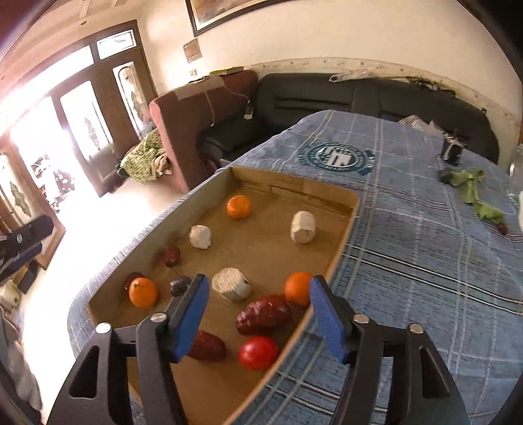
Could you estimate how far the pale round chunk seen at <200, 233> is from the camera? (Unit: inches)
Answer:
8.9 in.
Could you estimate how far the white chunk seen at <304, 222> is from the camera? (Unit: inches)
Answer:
8.5 in.
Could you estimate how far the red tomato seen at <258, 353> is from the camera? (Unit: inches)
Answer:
5.0 in.
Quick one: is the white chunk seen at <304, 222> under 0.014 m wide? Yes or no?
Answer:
No.
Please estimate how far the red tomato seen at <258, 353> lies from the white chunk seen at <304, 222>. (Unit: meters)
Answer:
0.141 m.
